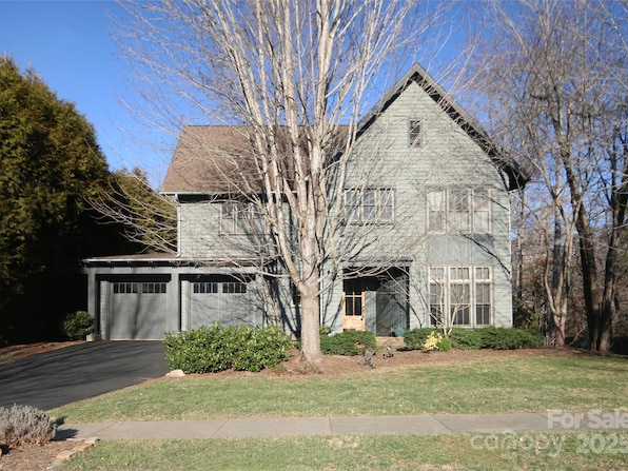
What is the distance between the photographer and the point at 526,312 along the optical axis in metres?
21.5

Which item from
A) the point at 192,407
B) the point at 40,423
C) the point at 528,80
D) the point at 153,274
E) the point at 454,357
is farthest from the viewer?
the point at 153,274

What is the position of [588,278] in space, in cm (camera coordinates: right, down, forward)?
(977, 154, 1872)

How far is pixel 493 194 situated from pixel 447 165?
2.00 m

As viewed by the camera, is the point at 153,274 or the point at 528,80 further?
the point at 153,274

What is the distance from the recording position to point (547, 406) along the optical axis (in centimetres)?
870

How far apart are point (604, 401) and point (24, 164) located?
19460 mm

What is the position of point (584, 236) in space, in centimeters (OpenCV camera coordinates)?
(929, 3, 1808)

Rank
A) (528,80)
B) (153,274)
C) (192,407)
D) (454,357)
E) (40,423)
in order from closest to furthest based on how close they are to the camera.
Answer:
(40,423), (192,407), (454,357), (528,80), (153,274)

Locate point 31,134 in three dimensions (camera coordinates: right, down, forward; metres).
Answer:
(-10.40, -3.72, 19.54)

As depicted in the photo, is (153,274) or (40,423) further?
(153,274)

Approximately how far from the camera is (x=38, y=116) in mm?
20624

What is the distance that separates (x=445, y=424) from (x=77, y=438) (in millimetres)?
5137

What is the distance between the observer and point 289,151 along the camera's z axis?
12968mm

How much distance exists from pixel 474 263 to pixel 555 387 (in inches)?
322

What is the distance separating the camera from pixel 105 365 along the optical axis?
49.1 feet

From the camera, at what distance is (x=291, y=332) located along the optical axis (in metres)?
19.0

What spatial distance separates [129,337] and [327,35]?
14178 millimetres

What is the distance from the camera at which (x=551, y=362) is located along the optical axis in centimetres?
1370

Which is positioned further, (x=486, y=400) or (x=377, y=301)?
(x=377, y=301)

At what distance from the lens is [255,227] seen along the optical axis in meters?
17.8

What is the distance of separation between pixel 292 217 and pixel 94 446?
1211 cm

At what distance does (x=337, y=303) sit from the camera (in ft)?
60.3
